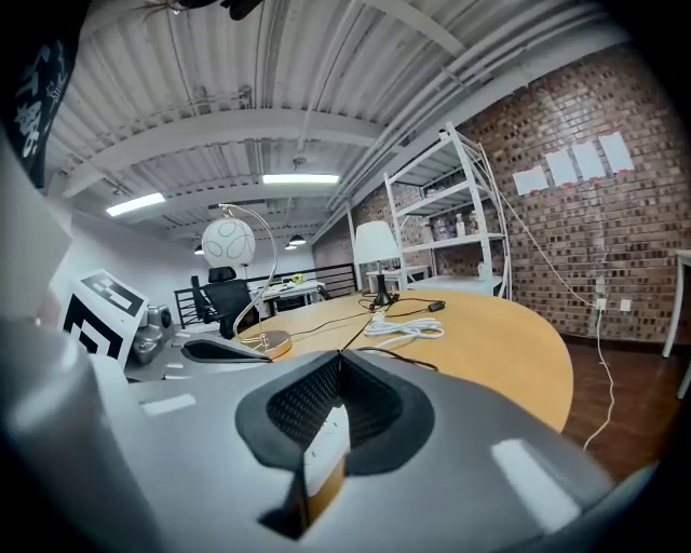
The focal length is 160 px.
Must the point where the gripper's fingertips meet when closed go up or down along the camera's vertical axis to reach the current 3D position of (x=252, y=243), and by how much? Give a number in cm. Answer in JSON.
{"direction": "up", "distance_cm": 12.0}

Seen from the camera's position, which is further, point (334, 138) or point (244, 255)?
point (334, 138)

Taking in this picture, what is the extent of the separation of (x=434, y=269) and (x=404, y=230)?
745 mm

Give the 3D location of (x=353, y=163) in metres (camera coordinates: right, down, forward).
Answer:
(0.138, -1.978, 2.620)

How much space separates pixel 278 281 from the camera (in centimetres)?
281.1

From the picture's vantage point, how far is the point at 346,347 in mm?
365

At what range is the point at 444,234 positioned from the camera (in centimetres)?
125.9

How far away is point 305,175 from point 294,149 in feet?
1.899

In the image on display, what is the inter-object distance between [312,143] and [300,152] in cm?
45.8

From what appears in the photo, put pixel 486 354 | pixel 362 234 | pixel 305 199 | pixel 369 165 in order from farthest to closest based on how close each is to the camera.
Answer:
pixel 305 199, pixel 369 165, pixel 362 234, pixel 486 354

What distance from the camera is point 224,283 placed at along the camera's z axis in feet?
4.785

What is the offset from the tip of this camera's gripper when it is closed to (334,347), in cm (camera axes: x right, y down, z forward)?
(-2.2, 12.8, 26.7)

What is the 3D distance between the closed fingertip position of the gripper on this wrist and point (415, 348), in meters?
0.273

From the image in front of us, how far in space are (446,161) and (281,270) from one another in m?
5.049

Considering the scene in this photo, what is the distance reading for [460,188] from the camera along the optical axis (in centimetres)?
94.7

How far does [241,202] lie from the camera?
2.878 meters

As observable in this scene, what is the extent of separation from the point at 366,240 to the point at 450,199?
119.6 centimetres

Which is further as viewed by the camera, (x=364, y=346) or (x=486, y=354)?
(x=364, y=346)

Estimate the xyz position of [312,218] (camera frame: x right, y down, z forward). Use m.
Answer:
(-0.956, -1.548, 4.471)

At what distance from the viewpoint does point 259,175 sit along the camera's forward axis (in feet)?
7.930

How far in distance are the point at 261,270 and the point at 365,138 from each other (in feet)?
15.100

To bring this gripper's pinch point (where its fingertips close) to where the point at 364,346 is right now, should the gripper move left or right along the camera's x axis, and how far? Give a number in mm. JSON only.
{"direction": "right", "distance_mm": 50}

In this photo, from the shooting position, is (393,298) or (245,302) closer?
(393,298)

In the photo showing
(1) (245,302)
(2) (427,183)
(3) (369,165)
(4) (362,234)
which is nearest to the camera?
(4) (362,234)

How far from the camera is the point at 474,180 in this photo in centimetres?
86.1

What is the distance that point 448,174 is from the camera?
1.421 meters

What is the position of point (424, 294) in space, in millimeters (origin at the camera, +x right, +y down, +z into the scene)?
(366, 100, 708)
